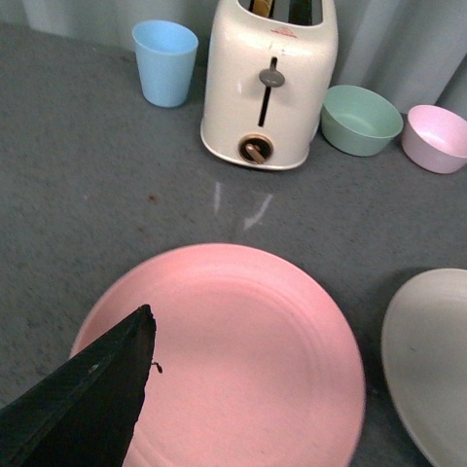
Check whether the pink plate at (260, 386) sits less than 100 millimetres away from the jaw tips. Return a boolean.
False
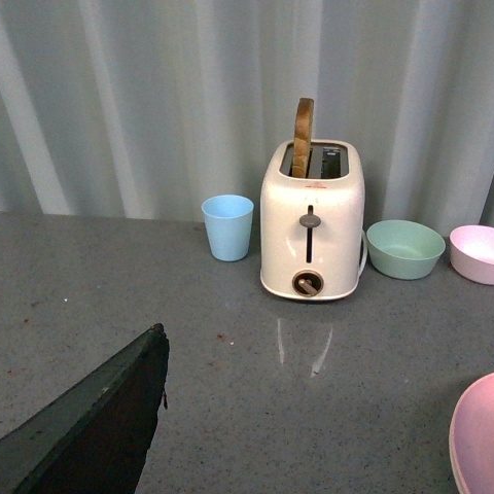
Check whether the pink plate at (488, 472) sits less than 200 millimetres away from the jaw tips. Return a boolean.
False
